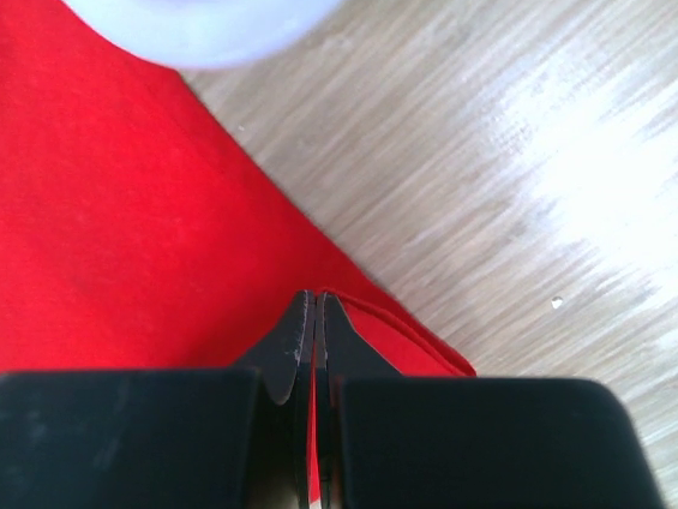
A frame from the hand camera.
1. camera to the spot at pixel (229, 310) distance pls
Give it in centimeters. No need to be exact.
22 cm
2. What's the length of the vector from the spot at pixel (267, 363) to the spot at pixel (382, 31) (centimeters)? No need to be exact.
14 cm
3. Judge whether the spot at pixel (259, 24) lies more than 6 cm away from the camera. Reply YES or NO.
YES
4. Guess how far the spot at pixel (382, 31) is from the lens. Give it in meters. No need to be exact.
0.18 m
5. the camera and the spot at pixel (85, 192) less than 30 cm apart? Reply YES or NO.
YES
